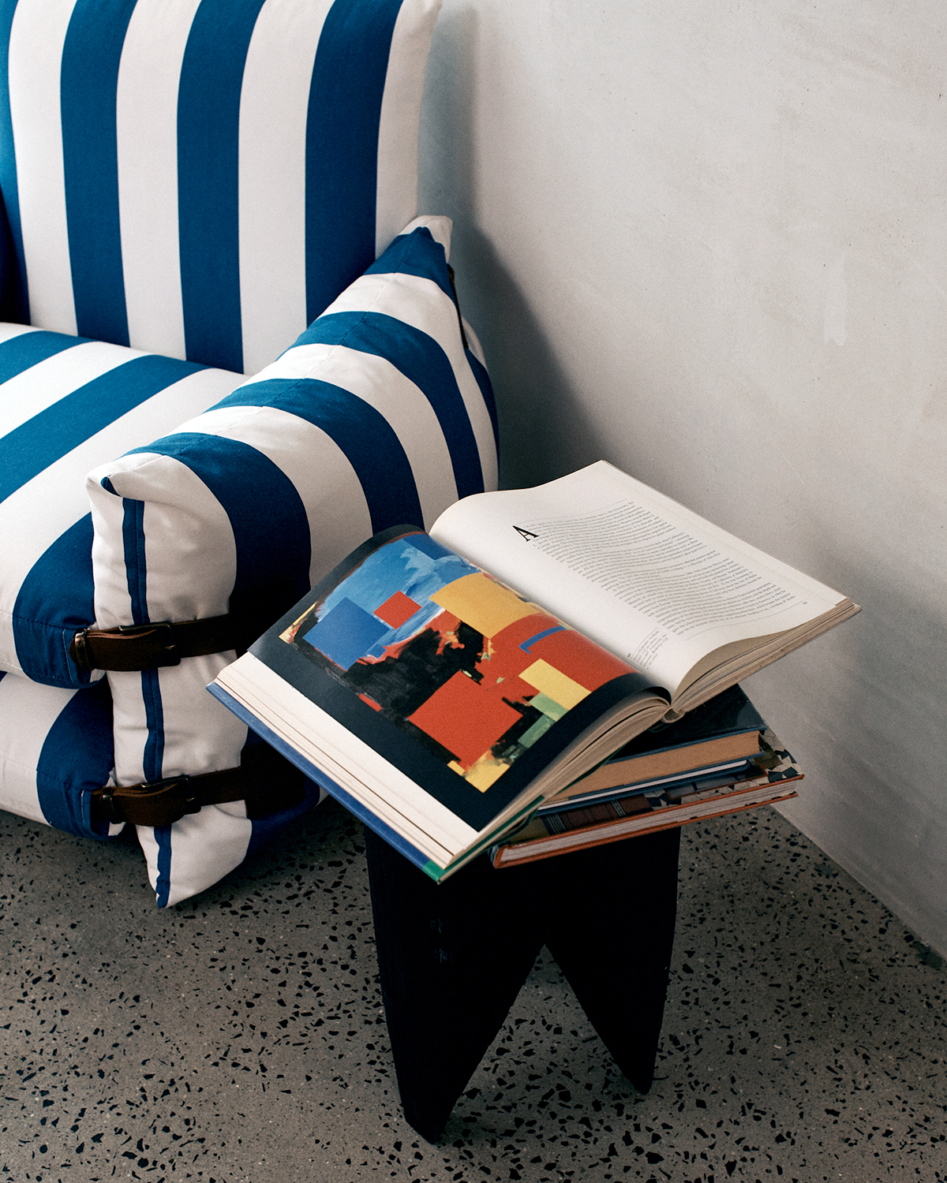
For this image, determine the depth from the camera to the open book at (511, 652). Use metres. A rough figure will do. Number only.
1.02
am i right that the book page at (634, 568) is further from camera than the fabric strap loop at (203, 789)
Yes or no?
No
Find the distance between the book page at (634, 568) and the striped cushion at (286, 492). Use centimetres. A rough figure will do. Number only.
32
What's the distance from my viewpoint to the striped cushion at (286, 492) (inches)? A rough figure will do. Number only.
49
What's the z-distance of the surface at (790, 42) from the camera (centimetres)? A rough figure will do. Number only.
123
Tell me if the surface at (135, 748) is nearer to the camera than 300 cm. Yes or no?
Yes
